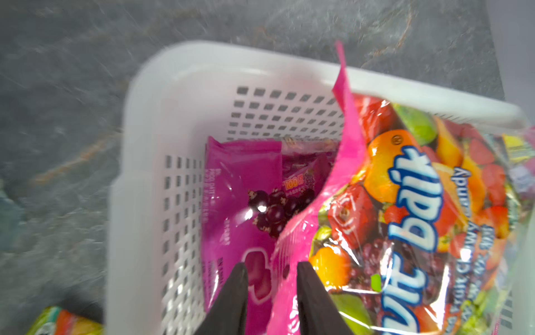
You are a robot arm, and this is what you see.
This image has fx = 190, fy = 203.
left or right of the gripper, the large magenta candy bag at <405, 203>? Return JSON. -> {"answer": "right"}
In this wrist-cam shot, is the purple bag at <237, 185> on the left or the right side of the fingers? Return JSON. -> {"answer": "left"}
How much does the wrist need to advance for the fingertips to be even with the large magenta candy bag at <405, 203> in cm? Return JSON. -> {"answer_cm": 4.0}
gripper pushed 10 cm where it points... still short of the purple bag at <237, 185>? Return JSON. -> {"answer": false}
